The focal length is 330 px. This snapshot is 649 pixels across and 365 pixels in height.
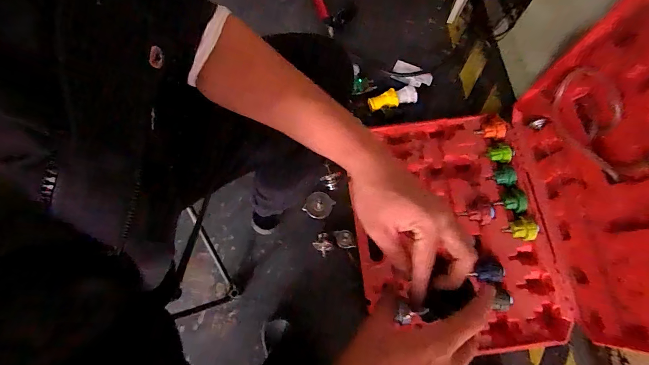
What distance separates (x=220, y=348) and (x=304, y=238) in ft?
1.05

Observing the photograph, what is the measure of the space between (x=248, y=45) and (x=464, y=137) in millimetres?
699

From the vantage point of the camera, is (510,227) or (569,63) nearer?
(569,63)

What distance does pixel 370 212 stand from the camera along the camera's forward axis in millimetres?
297

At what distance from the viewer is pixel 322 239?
0.82 metres

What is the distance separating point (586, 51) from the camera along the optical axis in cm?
64.7

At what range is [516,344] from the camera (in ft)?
2.36

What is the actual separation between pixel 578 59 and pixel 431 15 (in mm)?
504

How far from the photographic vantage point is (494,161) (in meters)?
0.86

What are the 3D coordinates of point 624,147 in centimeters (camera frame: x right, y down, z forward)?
(55.2, -6.4, 60.3)

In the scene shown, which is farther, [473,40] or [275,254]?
[473,40]

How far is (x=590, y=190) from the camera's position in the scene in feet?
2.29

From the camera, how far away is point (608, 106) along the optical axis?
625 mm

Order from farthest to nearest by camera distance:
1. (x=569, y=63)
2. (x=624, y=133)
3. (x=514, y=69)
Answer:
(x=514, y=69)
(x=569, y=63)
(x=624, y=133)

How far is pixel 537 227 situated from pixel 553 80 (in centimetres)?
33.9

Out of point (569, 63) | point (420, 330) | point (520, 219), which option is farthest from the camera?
point (520, 219)

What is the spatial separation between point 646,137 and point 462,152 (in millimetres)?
358

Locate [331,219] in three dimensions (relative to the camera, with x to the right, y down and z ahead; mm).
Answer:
(17, 93, 829)

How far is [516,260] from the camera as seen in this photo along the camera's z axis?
786mm

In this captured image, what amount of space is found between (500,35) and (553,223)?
1.858ft

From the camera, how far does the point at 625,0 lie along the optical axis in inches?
21.60

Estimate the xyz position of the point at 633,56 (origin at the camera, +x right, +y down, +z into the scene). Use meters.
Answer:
(0.521, -0.213, 0.552)

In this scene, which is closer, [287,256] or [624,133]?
[624,133]
